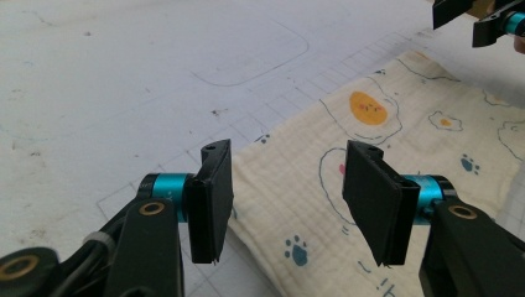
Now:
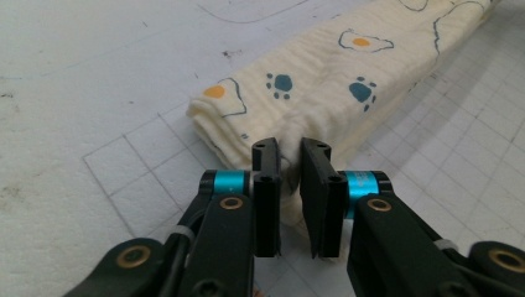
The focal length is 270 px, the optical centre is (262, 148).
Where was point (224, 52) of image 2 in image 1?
[213, 111]
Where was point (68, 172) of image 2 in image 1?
[85, 216]
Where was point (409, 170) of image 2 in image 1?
hidden
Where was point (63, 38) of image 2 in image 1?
[81, 105]
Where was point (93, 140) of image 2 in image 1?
[105, 188]
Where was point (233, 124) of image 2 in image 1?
hidden
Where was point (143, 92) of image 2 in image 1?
[146, 147]
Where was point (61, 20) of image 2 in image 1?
[79, 90]
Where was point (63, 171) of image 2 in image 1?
[81, 215]
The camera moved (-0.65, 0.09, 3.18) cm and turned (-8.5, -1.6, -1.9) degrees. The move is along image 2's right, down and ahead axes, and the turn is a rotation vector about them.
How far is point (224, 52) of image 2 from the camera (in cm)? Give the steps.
Match in image 1: (213, 111)
Lens distortion: small
With the camera's turn undone = (213, 111) rotated by (8.5, 1.6, 1.9) degrees = (221, 68)
Disparity in y = 68 - 52 = 16 px
Pixels from centre = 68 - 148 = -80 px
Depth = (focal length * move down - pixels from centre * move ahead) / disparity = (270 * 0.09 - (-80) * 3.18) / 16 = (24.3 - (-254.4)) / 16 = 278.7 / 16 = 17.4 cm
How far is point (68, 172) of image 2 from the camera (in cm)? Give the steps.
Match in image 1: (85, 216)
Lens distortion: small
With the camera's turn undone = (85, 216) rotated by (8.5, 1.6, 1.9) degrees = (98, 168)
Disparity in x = 98 - 68 = 30 px
Pixels from centre = 98 - 262 = -164 px
Depth = (focal length * move right - pixels from centre * move ahead) / disparity = (270 * (-0.65) - (-164) * 3.18) / 30 = (-175.5 - (-521.52)) / 30 = 346.02 / 30 = 11.5 cm
